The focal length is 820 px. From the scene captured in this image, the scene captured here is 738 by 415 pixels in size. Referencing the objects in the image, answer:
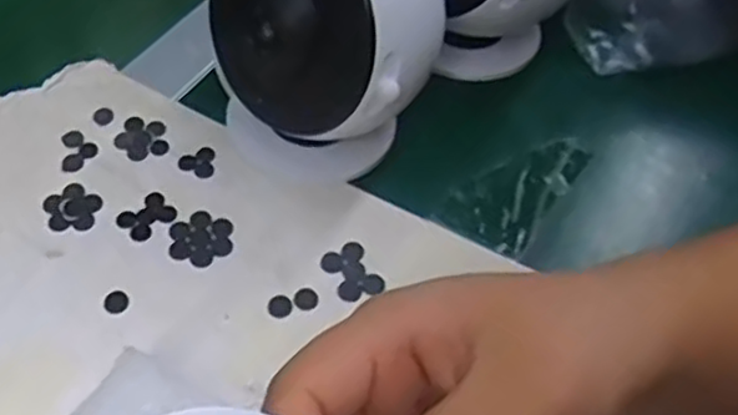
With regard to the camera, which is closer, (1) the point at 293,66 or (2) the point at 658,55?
(1) the point at 293,66

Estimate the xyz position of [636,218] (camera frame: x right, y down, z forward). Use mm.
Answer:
(129, 4, 418)

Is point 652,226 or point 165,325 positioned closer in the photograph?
point 165,325

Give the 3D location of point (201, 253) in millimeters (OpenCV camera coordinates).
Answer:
(-76, 21, 367)

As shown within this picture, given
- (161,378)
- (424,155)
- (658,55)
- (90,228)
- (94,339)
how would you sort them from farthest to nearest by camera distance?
(658,55) > (424,155) > (90,228) > (94,339) > (161,378)

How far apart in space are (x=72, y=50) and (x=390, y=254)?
79.1cm

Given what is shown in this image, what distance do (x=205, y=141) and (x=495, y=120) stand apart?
0.16 metres

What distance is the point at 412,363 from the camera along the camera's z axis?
0.22 m

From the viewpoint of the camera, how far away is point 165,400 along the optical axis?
28.0 centimetres

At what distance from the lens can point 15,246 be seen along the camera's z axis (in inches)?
14.08

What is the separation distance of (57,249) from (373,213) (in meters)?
0.14

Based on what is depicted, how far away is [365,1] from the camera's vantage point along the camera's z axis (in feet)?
1.06

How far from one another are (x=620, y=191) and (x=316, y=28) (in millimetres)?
181

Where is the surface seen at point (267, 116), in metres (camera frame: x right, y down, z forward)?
(-0.047, -0.042, 0.375)

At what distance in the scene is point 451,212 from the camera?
39.7 cm

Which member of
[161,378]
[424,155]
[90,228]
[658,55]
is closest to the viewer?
[161,378]

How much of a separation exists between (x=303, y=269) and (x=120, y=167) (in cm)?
10.7

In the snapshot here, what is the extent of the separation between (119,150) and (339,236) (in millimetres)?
120

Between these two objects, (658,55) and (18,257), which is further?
(658,55)

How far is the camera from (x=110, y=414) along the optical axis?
0.27m

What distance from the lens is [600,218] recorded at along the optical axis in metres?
0.42

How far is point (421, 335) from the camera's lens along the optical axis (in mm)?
217

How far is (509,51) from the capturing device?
0.47 meters
